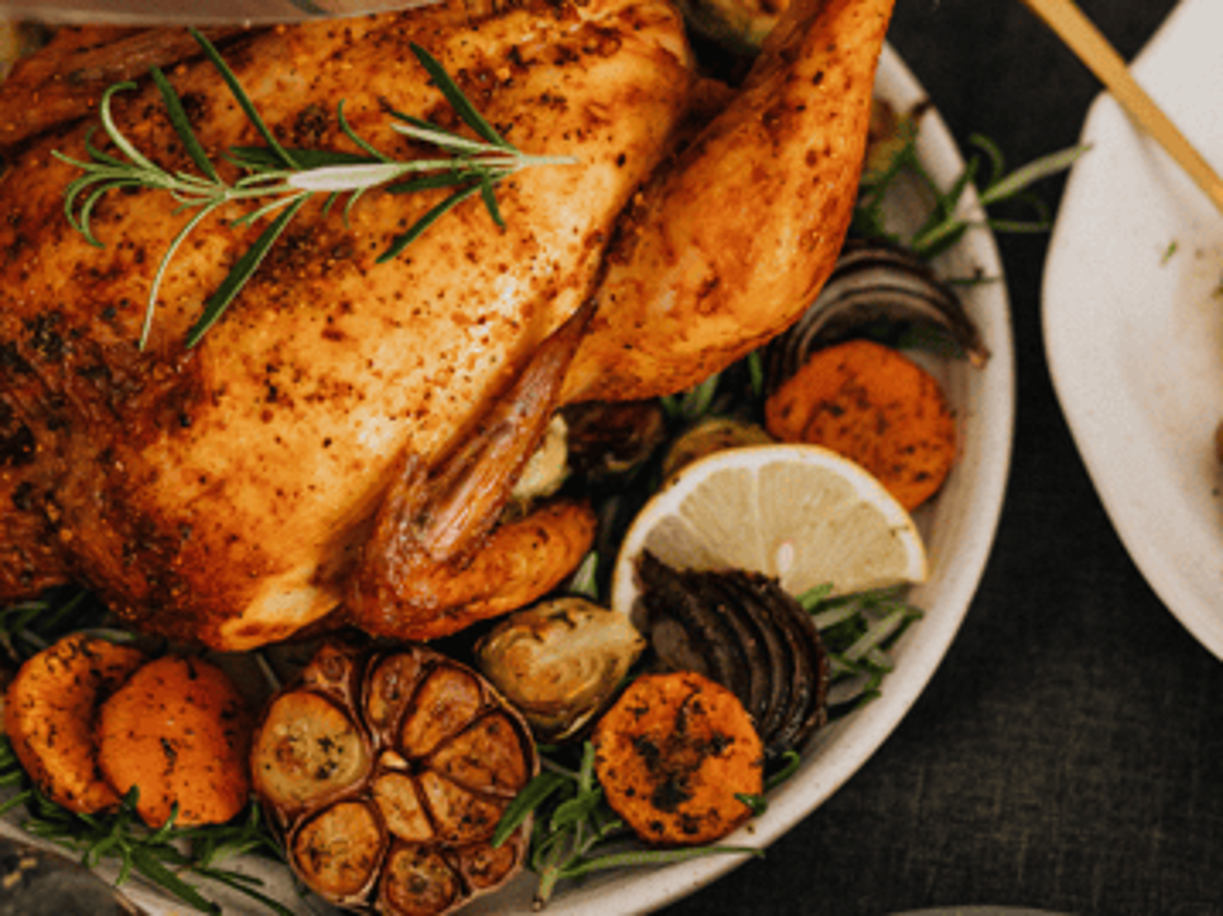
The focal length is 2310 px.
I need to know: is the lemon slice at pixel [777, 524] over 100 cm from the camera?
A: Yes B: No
B
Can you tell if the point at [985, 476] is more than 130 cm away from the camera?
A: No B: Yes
A
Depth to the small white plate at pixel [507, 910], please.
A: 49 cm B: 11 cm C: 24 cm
A
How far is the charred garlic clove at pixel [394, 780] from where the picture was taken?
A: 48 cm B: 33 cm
A
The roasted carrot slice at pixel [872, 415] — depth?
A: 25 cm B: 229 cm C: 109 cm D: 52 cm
D
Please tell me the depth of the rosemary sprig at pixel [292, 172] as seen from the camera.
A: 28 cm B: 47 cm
B
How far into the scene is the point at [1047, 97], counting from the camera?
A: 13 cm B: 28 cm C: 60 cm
C
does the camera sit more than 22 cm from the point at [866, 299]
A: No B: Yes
B
